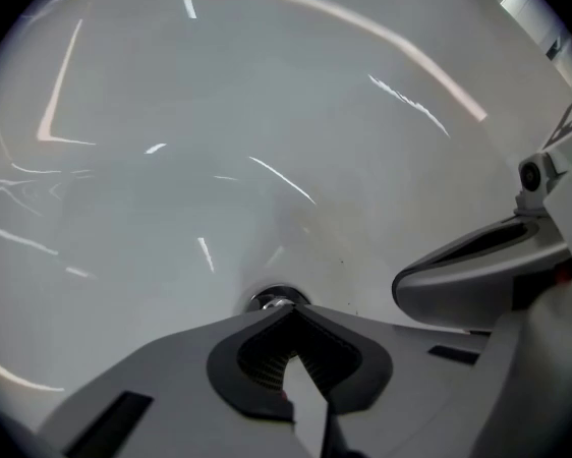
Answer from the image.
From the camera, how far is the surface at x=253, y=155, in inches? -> 4.7 in.
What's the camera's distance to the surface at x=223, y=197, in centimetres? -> 12.0 cm.
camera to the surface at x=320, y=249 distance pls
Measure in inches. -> 5.6 in.
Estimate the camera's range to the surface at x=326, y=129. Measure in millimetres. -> 127 mm.
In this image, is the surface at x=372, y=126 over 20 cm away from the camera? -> No.
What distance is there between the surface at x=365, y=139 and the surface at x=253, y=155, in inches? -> 4.4 in.
